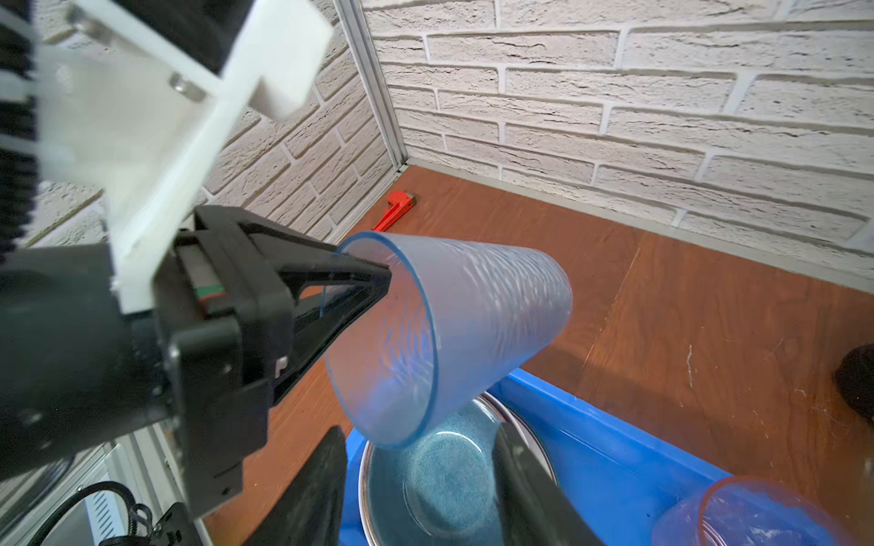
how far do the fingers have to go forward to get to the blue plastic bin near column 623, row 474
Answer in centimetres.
13.7 centimeters.
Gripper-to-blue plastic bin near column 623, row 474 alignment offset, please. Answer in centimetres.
Right 22.5 centimeters, then down 25.1 centimeters.
